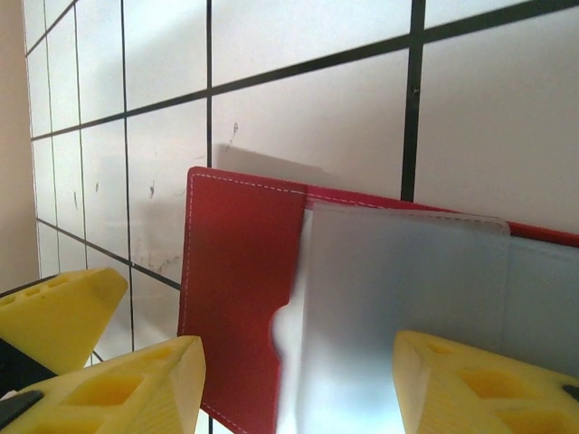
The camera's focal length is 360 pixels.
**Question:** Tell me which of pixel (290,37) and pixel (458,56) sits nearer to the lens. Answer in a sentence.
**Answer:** That would be pixel (458,56).

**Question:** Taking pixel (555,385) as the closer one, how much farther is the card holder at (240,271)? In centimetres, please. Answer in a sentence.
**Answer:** The card holder at (240,271) sits 7.8 cm further back.

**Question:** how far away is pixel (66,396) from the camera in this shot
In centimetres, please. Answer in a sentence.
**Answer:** It's about 6.3 cm away.

